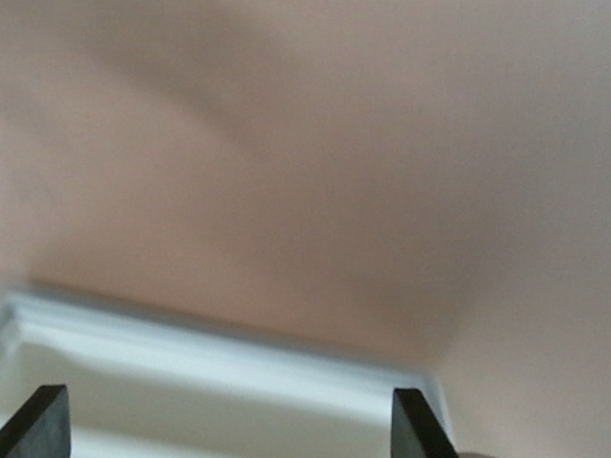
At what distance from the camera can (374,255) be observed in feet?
0.98

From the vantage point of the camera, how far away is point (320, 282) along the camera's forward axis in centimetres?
31.6

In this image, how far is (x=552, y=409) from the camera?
1.250ft

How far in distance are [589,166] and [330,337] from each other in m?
0.17

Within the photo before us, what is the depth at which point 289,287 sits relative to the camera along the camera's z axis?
1.047 ft

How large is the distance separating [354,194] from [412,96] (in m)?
0.06

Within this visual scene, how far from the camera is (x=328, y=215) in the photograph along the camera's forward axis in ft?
0.93

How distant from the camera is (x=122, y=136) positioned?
0.848 ft

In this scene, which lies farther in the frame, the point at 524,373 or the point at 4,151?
the point at 524,373

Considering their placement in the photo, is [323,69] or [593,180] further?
[593,180]

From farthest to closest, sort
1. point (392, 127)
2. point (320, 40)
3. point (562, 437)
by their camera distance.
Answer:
point (562, 437) → point (392, 127) → point (320, 40)

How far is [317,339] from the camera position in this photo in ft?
1.14

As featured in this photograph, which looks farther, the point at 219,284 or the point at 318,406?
the point at 318,406

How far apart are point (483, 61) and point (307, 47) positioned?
0.239 ft

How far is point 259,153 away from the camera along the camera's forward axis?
26.2cm

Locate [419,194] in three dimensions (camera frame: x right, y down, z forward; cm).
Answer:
(5.5, -1.7, 27.4)

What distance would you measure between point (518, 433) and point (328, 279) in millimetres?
200

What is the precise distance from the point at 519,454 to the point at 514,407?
6.1 centimetres

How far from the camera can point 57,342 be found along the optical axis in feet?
1.05

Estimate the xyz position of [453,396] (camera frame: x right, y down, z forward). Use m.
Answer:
(0.098, 0.112, 0.378)

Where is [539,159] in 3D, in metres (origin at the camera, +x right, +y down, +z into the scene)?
(0.107, -0.032, 0.259)

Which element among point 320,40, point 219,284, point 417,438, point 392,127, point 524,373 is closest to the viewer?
point 417,438

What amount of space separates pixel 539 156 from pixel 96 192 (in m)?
0.22
